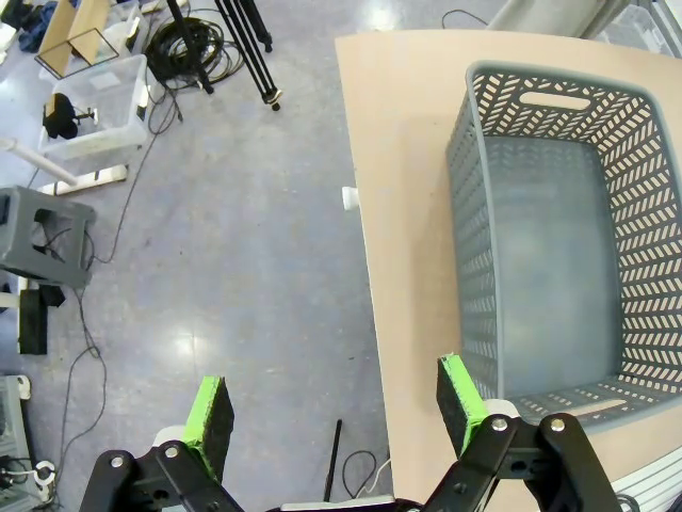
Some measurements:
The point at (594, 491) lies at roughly 0.062 meters from the camera.
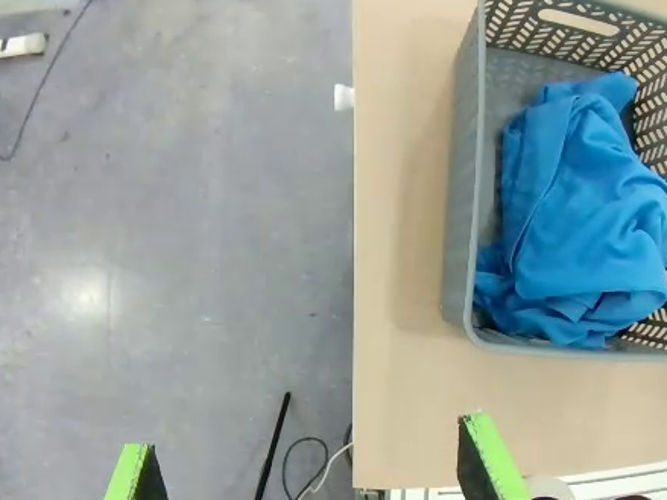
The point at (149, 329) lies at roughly 1.353 meters from the camera.
